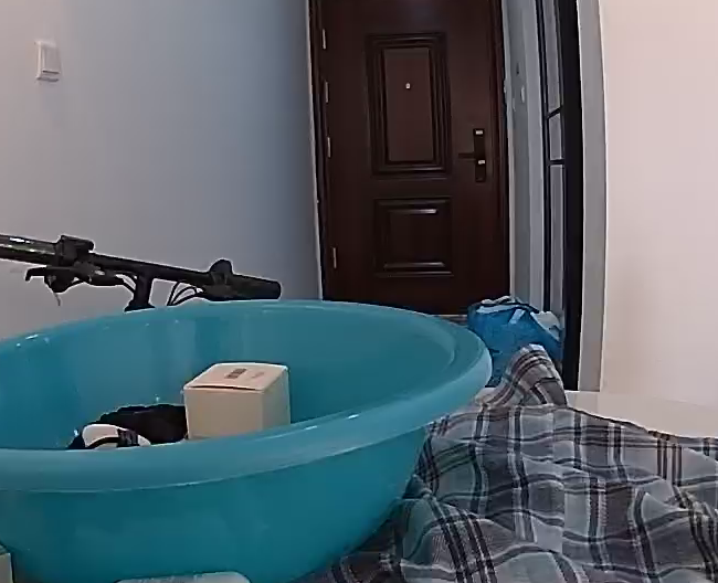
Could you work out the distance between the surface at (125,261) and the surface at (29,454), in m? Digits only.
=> 0.780
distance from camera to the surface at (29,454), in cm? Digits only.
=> 21.1
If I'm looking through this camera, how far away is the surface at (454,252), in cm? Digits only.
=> 431.5
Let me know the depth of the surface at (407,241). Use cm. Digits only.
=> 435.3
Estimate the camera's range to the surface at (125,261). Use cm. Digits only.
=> 95.2
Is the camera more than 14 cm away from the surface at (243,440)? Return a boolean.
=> True
